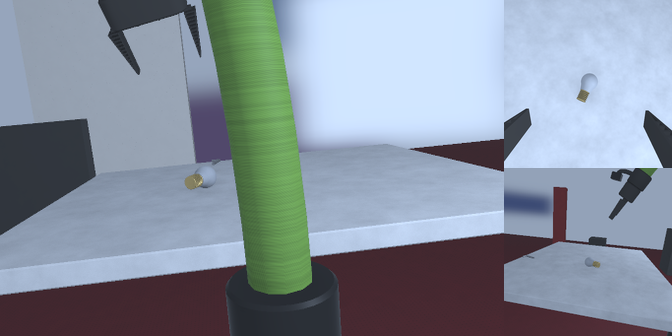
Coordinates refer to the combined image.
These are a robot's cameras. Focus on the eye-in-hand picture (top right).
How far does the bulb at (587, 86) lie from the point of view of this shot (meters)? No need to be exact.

0.33 meters

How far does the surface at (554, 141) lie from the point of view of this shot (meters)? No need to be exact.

0.33 meters

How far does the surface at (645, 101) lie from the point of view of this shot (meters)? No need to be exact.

0.38 meters

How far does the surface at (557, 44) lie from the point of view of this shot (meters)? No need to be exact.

0.39 meters

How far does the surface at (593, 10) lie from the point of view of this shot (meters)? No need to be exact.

0.43 meters

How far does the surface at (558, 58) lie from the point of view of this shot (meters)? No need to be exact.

0.38 meters

